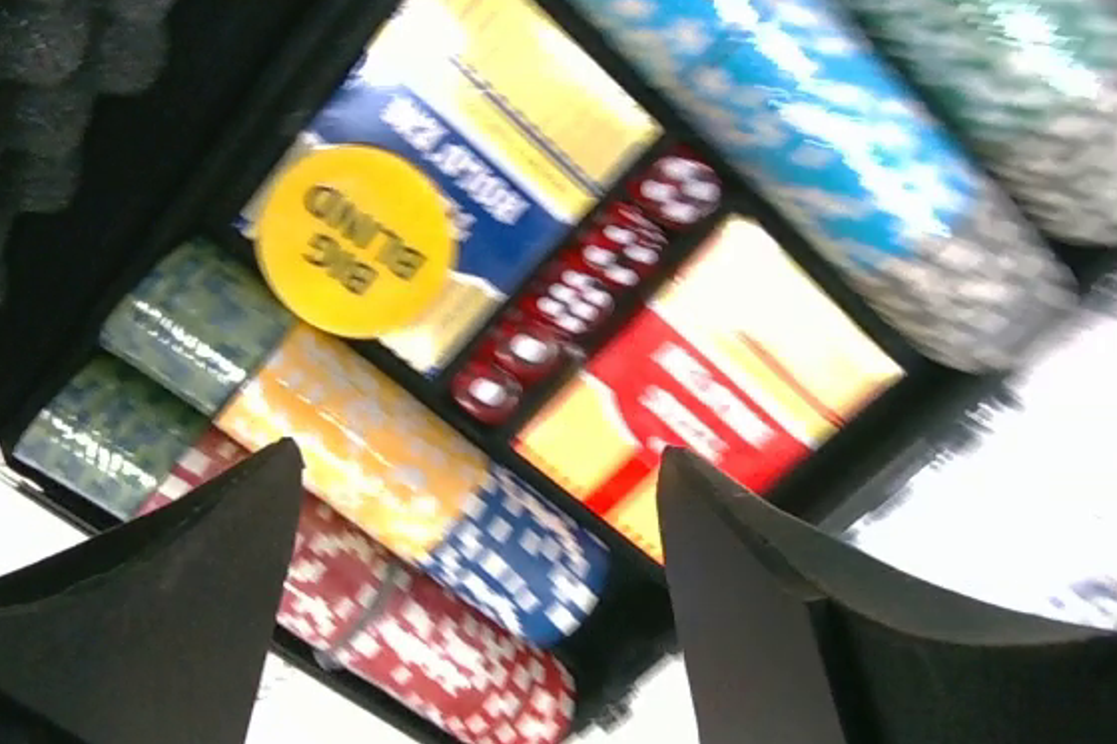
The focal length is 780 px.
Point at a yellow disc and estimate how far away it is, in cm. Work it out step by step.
Pixel: (354, 242)
Edge pixels: (268, 201), (446, 283)
Size in pixels = √((446 − 268)² + (283 − 201)²) = 196 px
Real size ≈ 4.9 cm
Depth = focal length × real size ÷ size in pixels = 780 × 4.9 ÷ 196 = 19.5 cm
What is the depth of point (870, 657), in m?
0.06
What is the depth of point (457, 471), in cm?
21.7
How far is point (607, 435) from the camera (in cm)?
22.6
